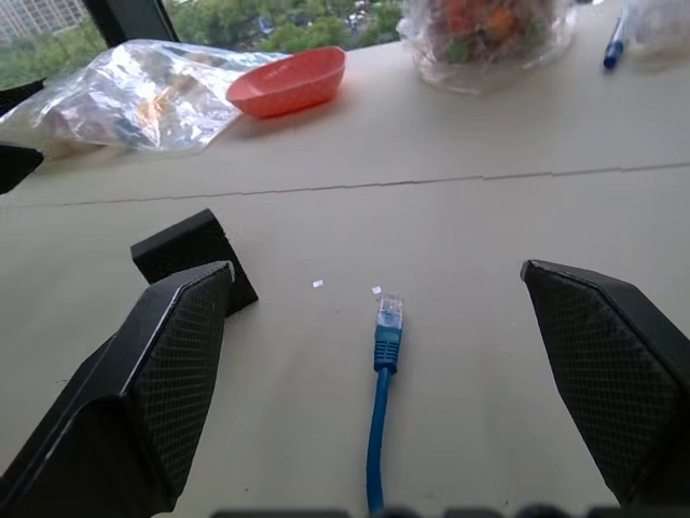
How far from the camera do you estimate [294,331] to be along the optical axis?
20.3cm

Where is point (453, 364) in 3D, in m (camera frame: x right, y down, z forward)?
(0.043, 0.040, 0.161)

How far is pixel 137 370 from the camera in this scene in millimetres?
60

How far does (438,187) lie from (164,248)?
0.163 metres

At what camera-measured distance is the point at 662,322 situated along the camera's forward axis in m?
0.067

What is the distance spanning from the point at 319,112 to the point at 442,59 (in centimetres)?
13.5

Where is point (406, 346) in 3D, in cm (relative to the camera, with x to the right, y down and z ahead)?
(2.8, 3.6, 17.5)

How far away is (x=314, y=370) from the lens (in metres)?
0.181

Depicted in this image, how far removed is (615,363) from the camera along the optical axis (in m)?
0.067

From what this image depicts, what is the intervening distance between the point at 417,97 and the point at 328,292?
0.846ft

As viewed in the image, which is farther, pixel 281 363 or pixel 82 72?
pixel 82 72

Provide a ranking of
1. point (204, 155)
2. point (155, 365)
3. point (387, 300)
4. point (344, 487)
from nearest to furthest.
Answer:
point (155, 365) < point (344, 487) < point (387, 300) < point (204, 155)

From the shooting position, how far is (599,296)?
0.075 m

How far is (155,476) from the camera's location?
2.47 inches

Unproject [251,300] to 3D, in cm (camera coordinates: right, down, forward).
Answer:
(-4.7, 2.2, 22.7)

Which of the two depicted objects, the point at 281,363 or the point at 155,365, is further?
the point at 281,363

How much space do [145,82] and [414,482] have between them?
21.84 inches

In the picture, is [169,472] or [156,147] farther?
[156,147]

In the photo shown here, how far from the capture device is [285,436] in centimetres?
16.1

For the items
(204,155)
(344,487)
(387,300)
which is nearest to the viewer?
(344,487)

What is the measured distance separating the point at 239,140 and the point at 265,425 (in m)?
0.360

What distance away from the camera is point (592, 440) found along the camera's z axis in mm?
73

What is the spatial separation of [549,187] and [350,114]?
236mm
